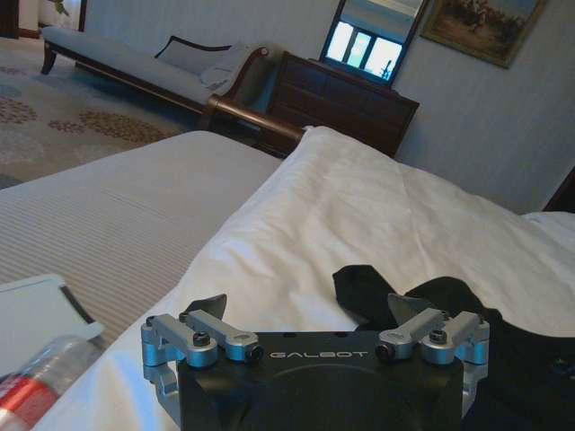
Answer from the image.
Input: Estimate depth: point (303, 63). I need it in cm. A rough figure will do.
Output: Roughly 282 centimeters.
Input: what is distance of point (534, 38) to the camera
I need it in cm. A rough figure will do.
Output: I'd say 290 centimeters.
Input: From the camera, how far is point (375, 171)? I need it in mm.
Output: Point (375, 171) sits about 1085 millimeters away.
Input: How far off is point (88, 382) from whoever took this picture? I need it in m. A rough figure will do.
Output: Maybe 0.26 meters.
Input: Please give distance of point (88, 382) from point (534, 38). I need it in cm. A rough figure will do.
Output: My estimate is 377 centimeters.
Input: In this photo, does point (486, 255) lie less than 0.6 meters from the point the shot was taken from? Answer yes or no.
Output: No
